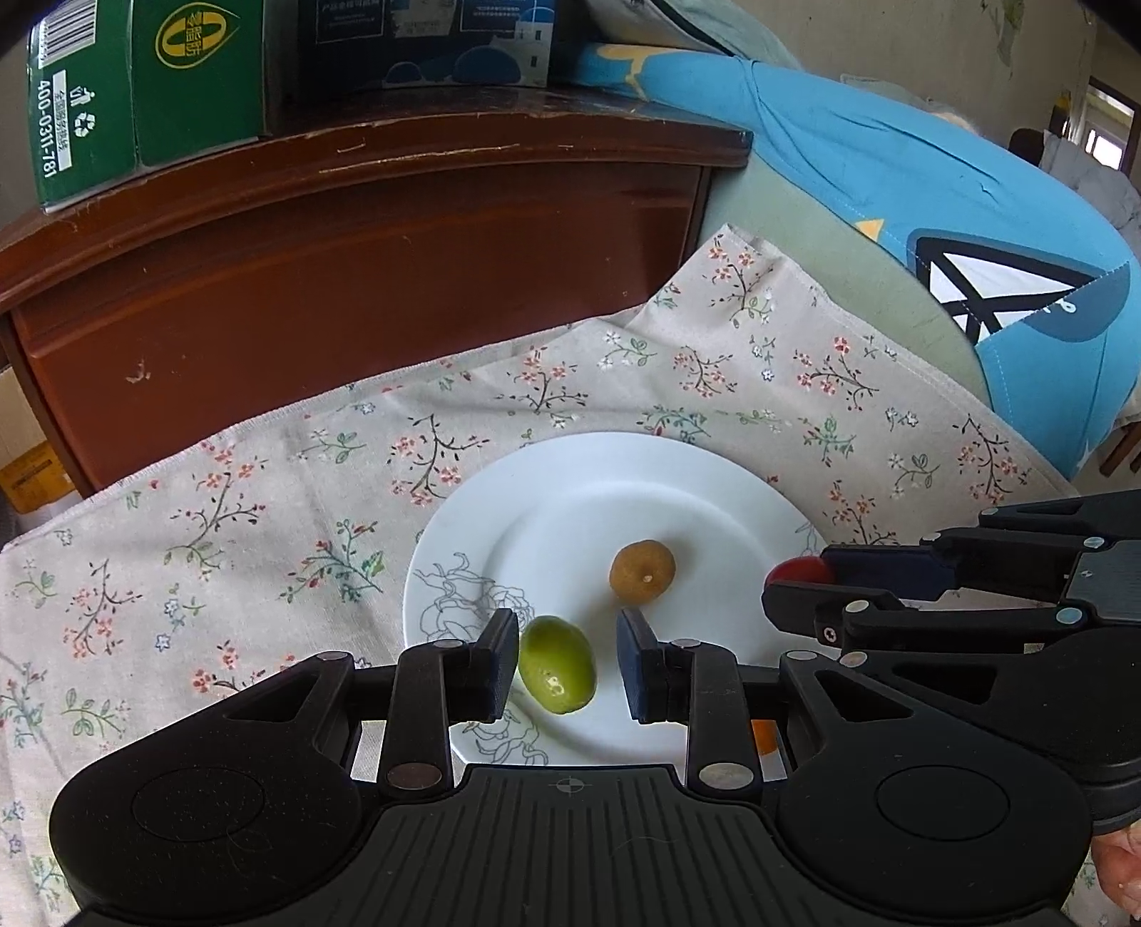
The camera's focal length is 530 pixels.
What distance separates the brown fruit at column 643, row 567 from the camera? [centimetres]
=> The distance between the lens and the brown fruit at column 643, row 567 is 21.8 centimetres.
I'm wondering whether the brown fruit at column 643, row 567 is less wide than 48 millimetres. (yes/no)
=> Yes.
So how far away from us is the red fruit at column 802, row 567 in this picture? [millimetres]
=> The red fruit at column 802, row 567 lies at roughly 180 millimetres from the camera.
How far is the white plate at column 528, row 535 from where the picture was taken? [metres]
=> From the viewpoint of this photo, the white plate at column 528, row 535 is 0.249 metres away.
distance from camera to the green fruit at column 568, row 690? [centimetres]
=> Along the camera's viewing axis, the green fruit at column 568, row 690 is 17.4 centimetres out.
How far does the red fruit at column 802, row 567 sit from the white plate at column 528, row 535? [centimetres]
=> As the crow flies, the white plate at column 528, row 535 to the red fruit at column 802, row 567 is 12.5 centimetres.
